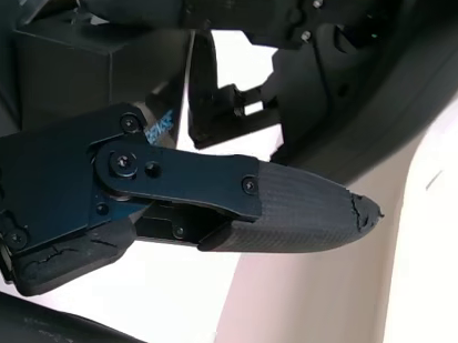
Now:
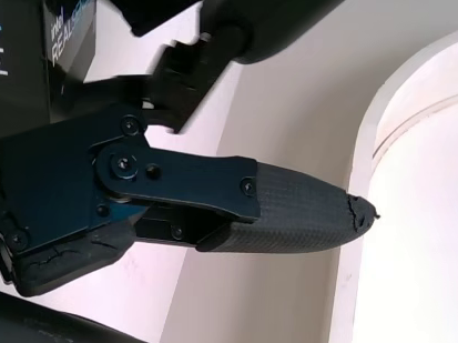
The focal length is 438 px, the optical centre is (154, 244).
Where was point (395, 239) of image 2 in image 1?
[451, 280]
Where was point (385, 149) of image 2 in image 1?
[440, 186]
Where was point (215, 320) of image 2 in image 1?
out of view
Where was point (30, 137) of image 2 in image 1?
on the gripper
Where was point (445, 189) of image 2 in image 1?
out of view
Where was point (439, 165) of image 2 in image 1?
out of view
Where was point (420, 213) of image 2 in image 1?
out of view
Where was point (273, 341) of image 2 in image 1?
out of view
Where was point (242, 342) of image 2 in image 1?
out of view
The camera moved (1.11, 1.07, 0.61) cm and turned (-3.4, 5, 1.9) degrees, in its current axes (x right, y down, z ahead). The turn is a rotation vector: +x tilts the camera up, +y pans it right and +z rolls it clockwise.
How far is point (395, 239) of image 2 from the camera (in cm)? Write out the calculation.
Match in image 1: (451, 280)
Lens distortion: small
Without the rotation = (451, 280) rotated by (3.4, -5, -1.9) degrees = (398, 244)
Parallax in y = 244 - 239 = 5 px, too small to triangulate
Depth ≈ 77.5 cm
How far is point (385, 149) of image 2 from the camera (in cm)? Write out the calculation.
Match in image 1: (440, 186)
Lens distortion: small
Without the rotation = (440, 186) rotated by (3.4, -5, -1.9) degrees = (388, 154)
Parallax in y = 154 - 149 = 5 px, too small to triangulate
Depth ≈ 84.8 cm
